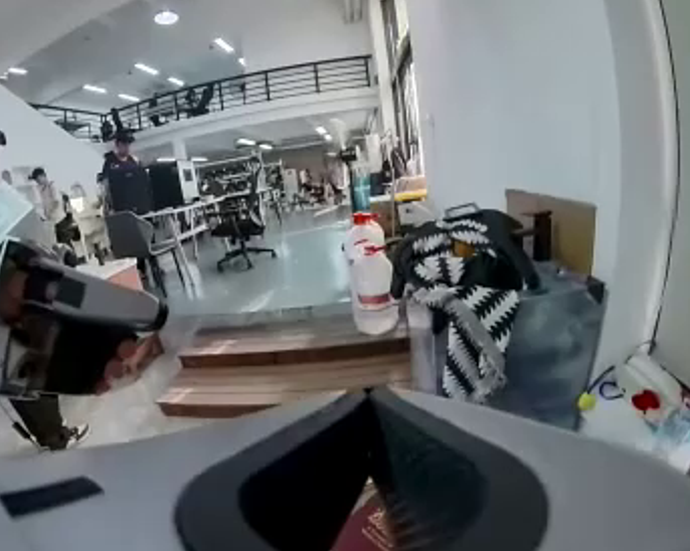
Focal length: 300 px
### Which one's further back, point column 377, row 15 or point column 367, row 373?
Point column 377, row 15 sits farther back.

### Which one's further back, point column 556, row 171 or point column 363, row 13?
Point column 363, row 13 sits farther back.

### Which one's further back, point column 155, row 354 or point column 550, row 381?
Point column 155, row 354 sits farther back.

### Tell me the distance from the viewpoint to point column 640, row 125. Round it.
Depth: 0.5 m.

